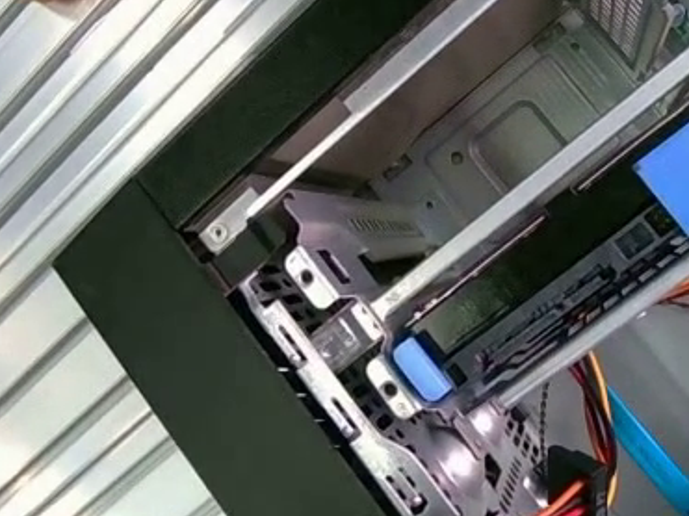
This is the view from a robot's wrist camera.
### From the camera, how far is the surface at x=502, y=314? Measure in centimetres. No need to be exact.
18 cm

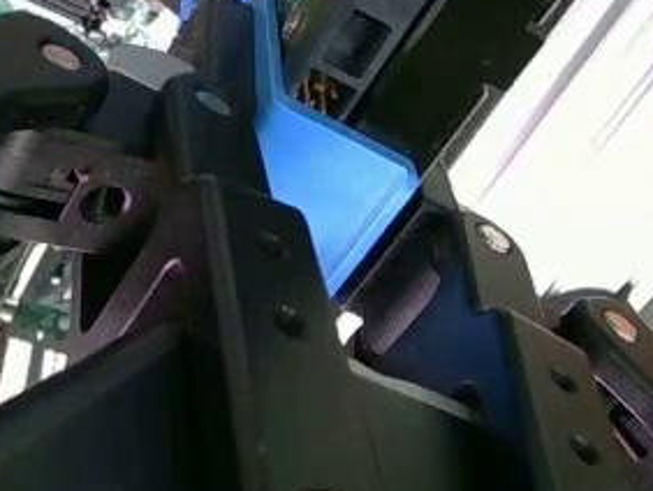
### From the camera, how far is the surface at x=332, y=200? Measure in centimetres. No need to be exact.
13 cm

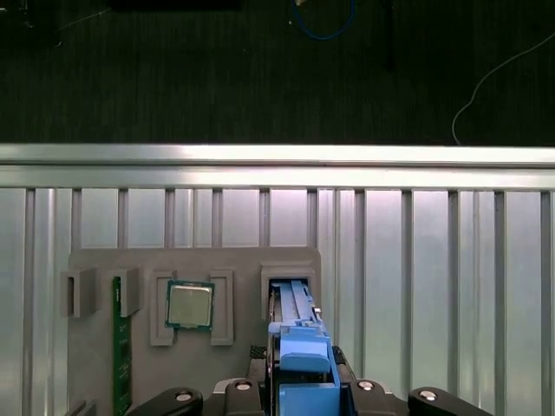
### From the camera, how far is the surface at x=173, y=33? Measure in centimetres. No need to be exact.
108 cm

